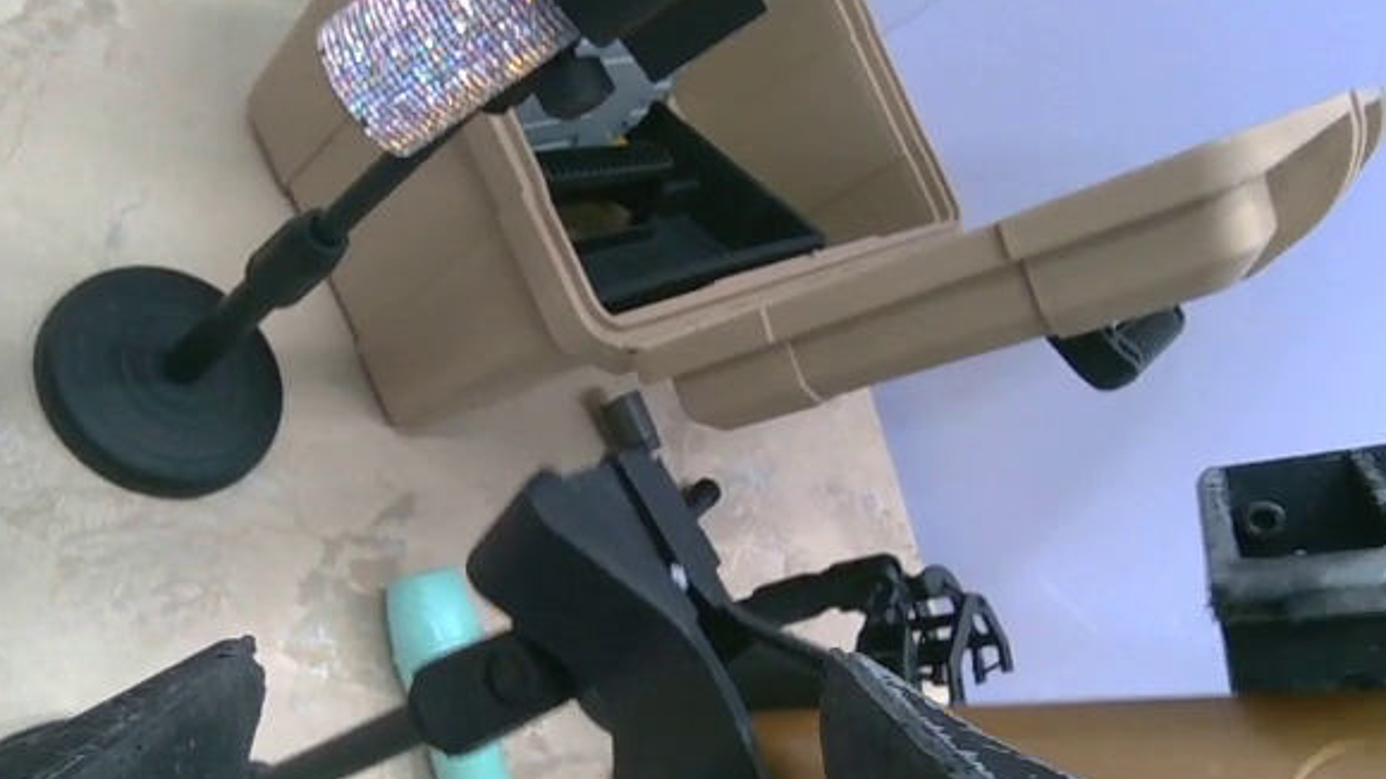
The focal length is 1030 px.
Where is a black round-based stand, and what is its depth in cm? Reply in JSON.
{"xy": [168, 433], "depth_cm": 45.1}
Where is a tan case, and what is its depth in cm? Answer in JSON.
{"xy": [479, 319], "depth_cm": 47.3}
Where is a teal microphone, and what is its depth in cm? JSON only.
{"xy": [428, 605], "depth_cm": 49.2}
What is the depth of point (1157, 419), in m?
0.817
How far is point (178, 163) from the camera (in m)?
0.513
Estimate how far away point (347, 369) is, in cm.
54.6
